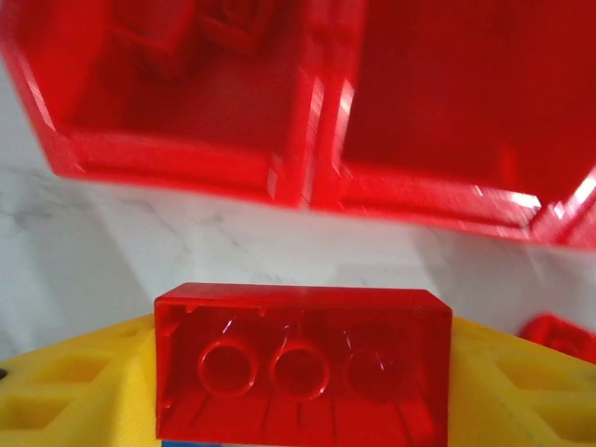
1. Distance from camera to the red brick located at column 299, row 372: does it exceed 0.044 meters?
yes
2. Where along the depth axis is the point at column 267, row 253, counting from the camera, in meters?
approximately 0.198 meters
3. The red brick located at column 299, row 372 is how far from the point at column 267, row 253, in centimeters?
approximately 12.0 centimeters
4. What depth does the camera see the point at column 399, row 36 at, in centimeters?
approximately 21.7 centimeters
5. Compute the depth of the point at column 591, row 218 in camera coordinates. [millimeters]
approximately 158 millimeters
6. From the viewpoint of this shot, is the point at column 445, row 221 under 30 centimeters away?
yes
